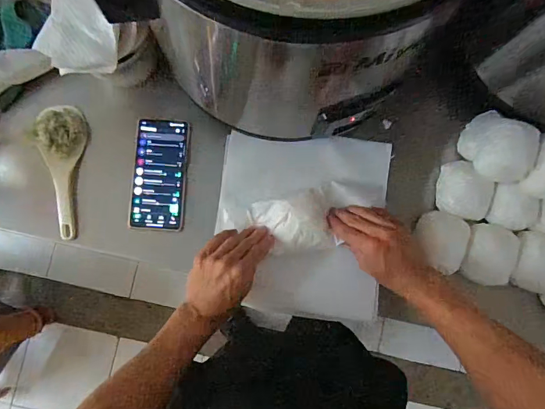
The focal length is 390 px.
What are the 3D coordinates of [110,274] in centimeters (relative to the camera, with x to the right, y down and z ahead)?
(-57.6, 24.7, 137.8)

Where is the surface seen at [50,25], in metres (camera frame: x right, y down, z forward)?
(-0.273, -0.220, 0.484)

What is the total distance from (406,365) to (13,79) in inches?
53.06

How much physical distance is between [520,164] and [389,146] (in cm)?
18.0

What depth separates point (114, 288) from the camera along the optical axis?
138.0 cm

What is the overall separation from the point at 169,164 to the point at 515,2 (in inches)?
20.40

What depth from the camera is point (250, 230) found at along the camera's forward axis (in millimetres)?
573

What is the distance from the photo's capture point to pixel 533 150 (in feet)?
1.803

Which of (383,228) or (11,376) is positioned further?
(11,376)

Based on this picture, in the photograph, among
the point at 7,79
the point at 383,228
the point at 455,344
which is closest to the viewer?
the point at 455,344

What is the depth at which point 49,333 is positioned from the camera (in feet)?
4.472

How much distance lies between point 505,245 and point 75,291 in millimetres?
1262

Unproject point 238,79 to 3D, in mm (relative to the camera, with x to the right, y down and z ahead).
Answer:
(-43, -155, 490)

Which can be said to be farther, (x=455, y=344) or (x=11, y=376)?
(x=11, y=376)

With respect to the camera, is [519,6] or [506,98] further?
[506,98]

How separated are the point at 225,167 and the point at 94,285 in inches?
39.55

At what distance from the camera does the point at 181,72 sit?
0.508 m

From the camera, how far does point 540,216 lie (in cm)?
58.2

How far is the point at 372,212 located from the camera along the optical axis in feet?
1.801

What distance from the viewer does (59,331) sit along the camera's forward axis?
4.483 feet

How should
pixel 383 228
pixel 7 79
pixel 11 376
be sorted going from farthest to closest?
pixel 11 376, pixel 7 79, pixel 383 228

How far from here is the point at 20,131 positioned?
601 millimetres

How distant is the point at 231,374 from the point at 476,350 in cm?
32.1
